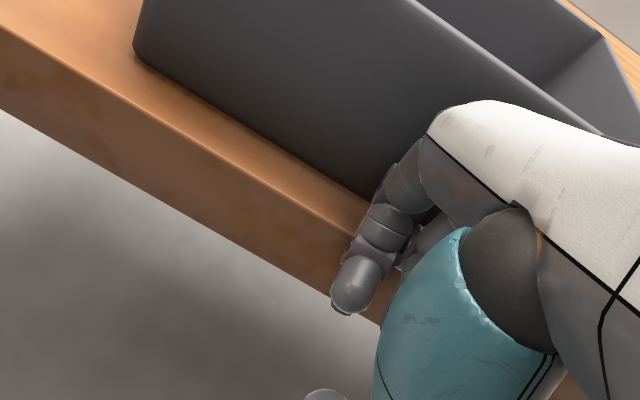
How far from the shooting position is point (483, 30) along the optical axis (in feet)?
1.127

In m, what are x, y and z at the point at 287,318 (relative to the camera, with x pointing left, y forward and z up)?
(0.078, 1.136, -0.283)

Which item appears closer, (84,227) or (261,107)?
(261,107)

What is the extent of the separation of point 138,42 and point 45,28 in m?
0.039

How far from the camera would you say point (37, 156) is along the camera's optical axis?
1071 millimetres

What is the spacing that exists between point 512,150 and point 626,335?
49mm

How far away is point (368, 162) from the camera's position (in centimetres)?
22.7

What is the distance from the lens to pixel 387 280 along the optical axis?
240 mm

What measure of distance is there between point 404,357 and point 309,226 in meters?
0.131

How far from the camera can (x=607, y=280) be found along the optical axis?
7.2 centimetres

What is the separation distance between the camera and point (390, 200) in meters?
0.202

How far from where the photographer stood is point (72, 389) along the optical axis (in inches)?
32.89

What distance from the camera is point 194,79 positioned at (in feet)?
0.729

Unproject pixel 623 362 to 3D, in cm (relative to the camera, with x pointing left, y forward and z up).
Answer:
(-4.3, 6.8, -2.3)

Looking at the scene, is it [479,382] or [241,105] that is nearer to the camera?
[479,382]

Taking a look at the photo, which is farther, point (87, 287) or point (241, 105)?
point (87, 287)

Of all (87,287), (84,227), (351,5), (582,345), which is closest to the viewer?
(582,345)

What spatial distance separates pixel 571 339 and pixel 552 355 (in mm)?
23

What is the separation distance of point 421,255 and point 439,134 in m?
0.071

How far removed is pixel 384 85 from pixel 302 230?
0.079m

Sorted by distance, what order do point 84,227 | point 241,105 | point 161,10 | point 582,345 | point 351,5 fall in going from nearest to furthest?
point 582,345 < point 351,5 < point 161,10 < point 241,105 < point 84,227

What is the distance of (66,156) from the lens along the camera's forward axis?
1.107 metres

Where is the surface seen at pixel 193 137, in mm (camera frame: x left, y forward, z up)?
(57, 214, 28)
